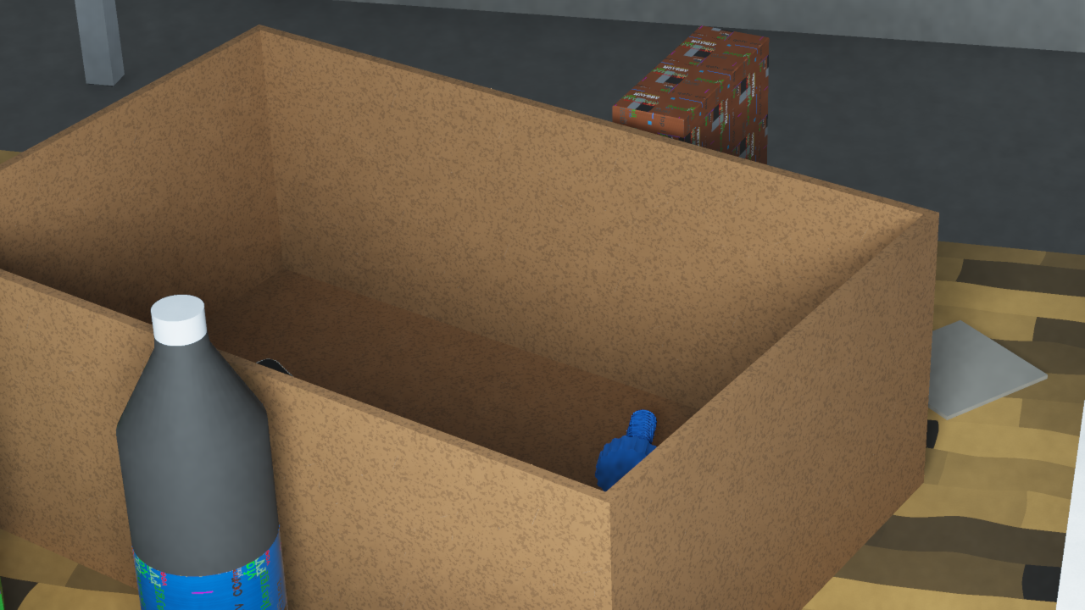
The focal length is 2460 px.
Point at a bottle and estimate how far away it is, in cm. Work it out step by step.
Position in the image: (198, 475)
Opposite edges: (121, 464), (271, 448)
Size in the image = √((271 − 121)² + (464 − 448)²) = 151 px
Real size ≈ 8.6 cm
Depth = focal length × real size / size in the image = 2460 × 8.6 / 151 = 140.1 cm
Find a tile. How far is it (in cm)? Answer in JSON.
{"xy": [973, 370], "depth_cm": 188.1}
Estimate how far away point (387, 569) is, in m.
1.512
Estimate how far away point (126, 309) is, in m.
1.901
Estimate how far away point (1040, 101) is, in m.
3.946
